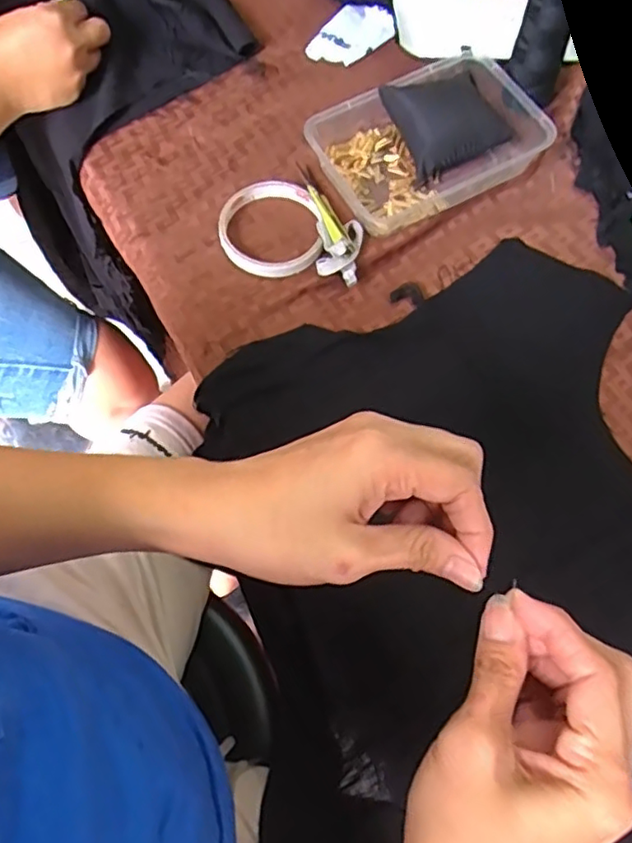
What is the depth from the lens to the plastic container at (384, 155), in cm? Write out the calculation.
Edges: (334, 188), (532, 100)
True size across the line of sight ≈ 17.8 cm
Apparent size = √((532 - 334)² + (188 - 100)²) = 217 px
Focal length ≈ 610 px
Distance from the camera = focal length × true size / apparent size = 610 × 17.8 / 217 = 50.0 cm
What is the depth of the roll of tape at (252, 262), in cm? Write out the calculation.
Edges: (218, 237), (320, 237)
True size across the line of sight ≈ 8.1 cm
Apparent size = 320 - 218 = 102 px
Distance from the camera = focal length × true size / apparent size = 610 × 8.1 / 102 = 48.4 cm
